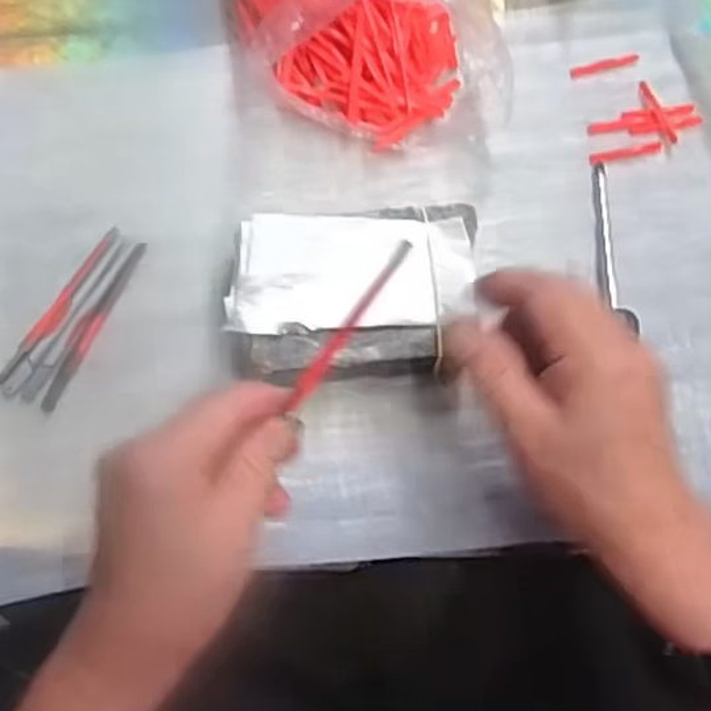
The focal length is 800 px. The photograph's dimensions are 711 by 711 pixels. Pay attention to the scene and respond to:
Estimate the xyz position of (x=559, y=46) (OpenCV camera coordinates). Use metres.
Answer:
(0.128, -0.198, 0.504)

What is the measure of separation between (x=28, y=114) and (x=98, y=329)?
13.6 cm

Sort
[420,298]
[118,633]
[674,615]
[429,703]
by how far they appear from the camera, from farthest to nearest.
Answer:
[429,703] > [420,298] > [674,615] > [118,633]

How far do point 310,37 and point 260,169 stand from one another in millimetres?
85

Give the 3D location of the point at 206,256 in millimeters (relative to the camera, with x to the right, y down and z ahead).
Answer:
(-85, -58, 443)

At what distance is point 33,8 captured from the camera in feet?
1.549

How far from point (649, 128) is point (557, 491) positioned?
0.277 m

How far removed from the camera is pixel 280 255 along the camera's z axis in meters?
0.385

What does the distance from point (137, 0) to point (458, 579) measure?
397 millimetres

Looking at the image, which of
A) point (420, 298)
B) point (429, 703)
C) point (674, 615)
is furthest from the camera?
point (429, 703)

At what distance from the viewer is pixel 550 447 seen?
314 millimetres

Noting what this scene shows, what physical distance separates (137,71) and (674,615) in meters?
0.394

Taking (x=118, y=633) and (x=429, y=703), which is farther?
(x=429, y=703)

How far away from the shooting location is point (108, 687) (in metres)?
0.277

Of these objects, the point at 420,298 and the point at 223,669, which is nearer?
the point at 420,298

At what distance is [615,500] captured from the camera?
1.007 feet

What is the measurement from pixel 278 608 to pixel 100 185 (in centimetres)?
25.8

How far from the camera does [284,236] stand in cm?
38.4

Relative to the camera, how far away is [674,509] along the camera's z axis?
12.00 inches

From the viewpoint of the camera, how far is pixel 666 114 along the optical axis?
0.490 m

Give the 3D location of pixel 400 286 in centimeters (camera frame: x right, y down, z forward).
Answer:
(2.1, -3.7, 40.9)

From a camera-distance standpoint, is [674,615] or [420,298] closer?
[674,615]

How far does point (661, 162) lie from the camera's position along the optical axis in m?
0.488
